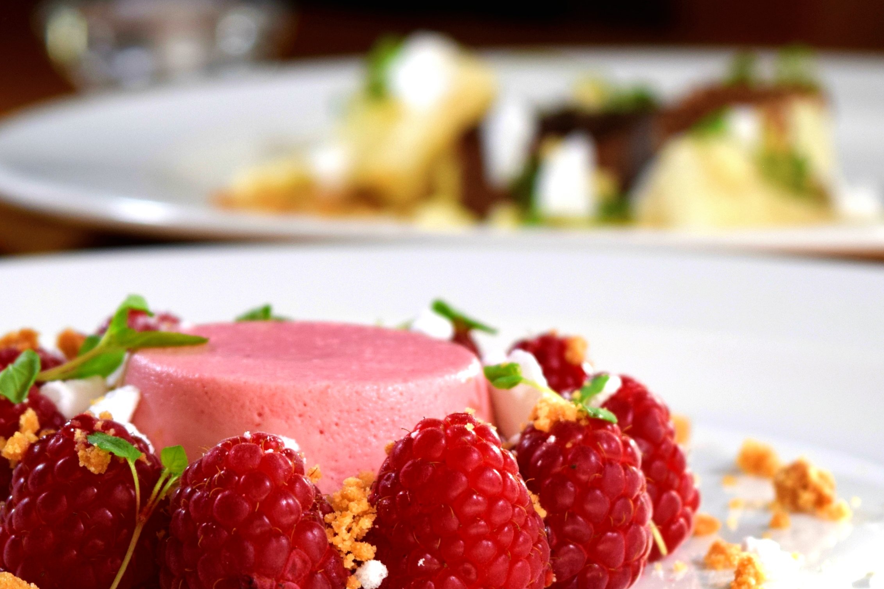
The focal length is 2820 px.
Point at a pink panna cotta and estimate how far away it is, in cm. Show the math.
Position in the image: (304, 388)
Opposite edges: (125, 381), (486, 388)
Size in pixels = sqrt((486 - 125)^2 + (388 - 381)^2) = 361 px
True size: about 4.8 cm
Distance from the camera = focal length * true size / size in pixels = 2820 * 4.8 / 361 = 37.5 cm
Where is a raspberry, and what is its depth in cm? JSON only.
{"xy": [454, 532], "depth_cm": 32.9}
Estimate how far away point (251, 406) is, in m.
0.372
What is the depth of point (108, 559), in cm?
33.7
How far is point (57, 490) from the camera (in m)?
0.338
